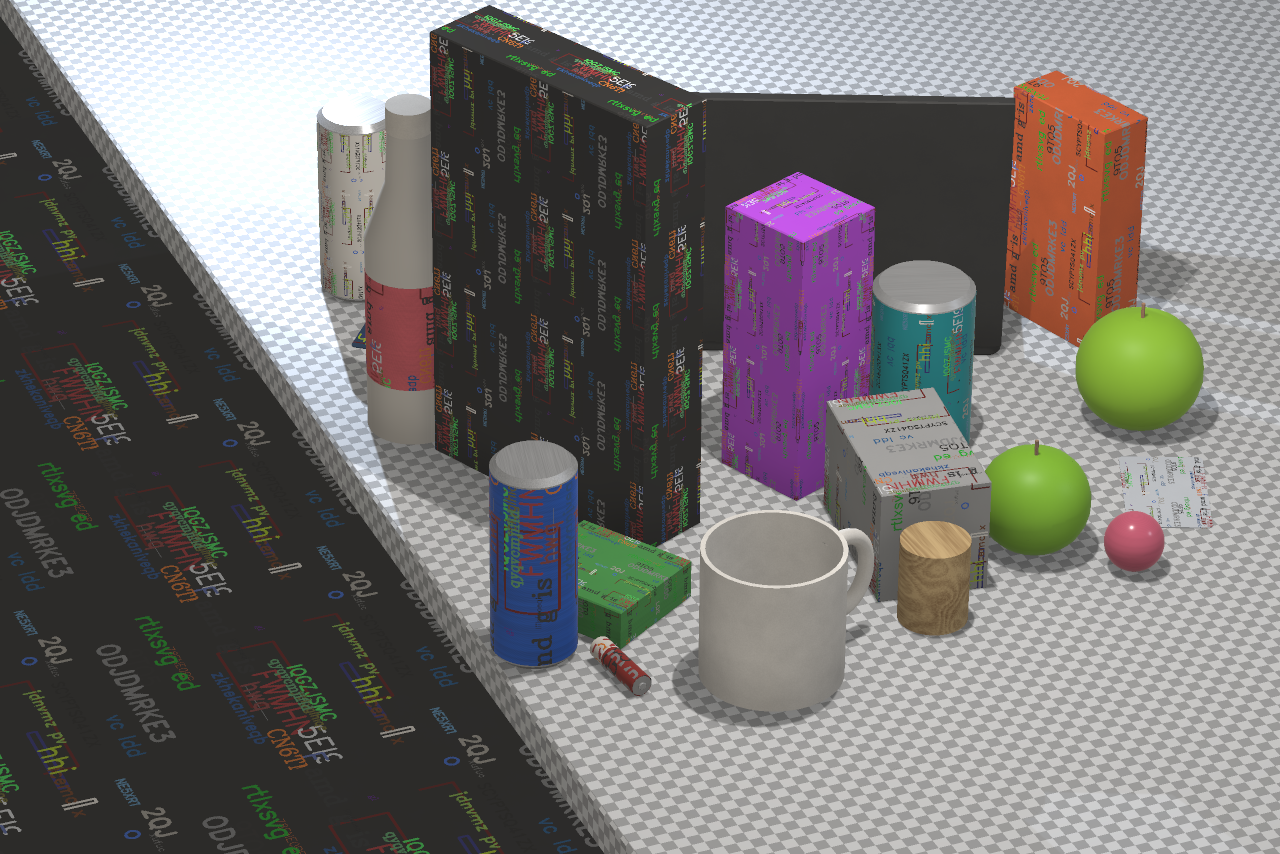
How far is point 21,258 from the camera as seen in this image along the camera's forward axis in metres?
5.20

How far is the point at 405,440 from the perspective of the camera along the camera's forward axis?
137.21 inches

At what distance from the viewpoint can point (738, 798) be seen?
3.14 meters

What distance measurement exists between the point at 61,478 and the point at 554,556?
1.70 m

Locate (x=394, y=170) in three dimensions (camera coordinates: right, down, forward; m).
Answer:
(-0.155, -0.162, 3.404)

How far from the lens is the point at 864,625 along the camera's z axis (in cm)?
330.5

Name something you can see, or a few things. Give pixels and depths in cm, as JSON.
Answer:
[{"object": "cylinder", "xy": [933, 578], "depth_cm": 327.5}, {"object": "box", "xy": [903, 477], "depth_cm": 330.6}]

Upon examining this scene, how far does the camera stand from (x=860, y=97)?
346.0 centimetres

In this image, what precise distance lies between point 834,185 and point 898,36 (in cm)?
51.8

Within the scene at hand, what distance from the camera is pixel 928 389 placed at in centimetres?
339.8

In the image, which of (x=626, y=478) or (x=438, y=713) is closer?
(x=626, y=478)

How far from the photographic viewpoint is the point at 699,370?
10.978 ft

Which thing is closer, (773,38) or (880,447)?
(880,447)

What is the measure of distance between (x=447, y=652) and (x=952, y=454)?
4.402 feet

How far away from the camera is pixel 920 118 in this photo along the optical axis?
3465mm

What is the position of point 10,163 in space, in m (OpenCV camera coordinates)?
(-0.626, -0.262, 5.372)

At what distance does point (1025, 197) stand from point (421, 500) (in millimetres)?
472

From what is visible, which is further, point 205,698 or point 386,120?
point 205,698
